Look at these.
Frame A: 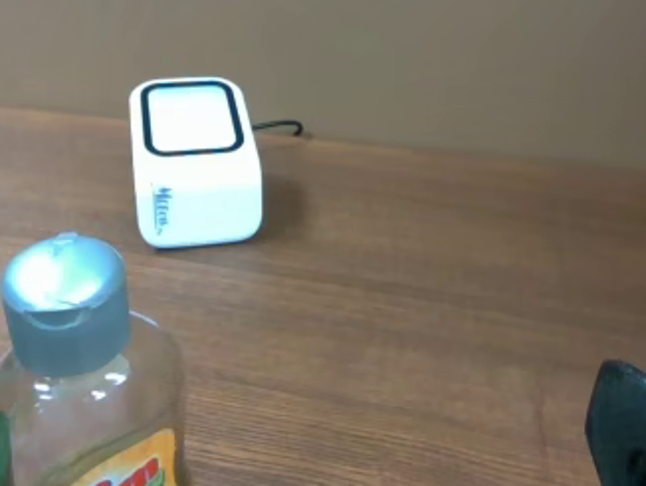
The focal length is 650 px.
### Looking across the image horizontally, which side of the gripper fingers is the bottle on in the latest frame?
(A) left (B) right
(A)

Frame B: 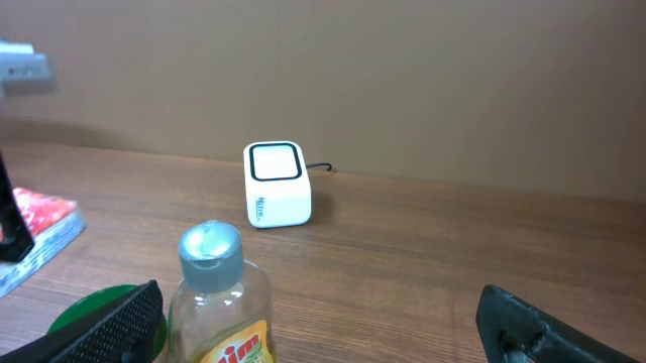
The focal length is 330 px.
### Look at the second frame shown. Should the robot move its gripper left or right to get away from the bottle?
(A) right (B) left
(A)

